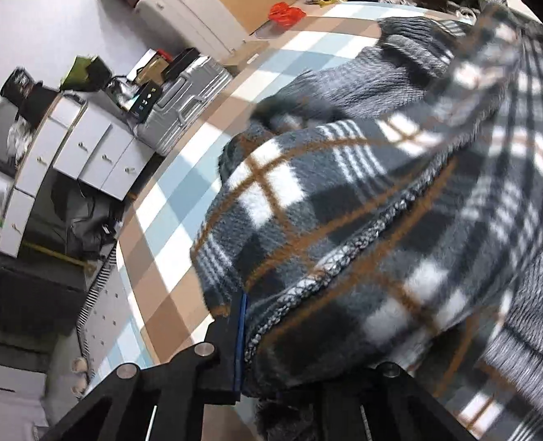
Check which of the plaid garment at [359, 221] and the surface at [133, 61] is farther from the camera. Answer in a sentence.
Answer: Of the plaid garment at [359, 221] and the surface at [133, 61], the one farther from the camera is the surface at [133, 61].
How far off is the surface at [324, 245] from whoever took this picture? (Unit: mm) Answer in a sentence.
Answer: The camera is separated from the surface at [324, 245] by 98 millimeters.
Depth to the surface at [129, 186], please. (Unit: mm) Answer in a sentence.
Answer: The camera is separated from the surface at [129, 186] by 1179 millimeters.
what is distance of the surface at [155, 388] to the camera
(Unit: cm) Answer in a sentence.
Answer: From the lens, the surface at [155, 388] is about 5.7 centimeters away.
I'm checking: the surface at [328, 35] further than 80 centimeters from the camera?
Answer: No
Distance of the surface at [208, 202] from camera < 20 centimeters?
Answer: No
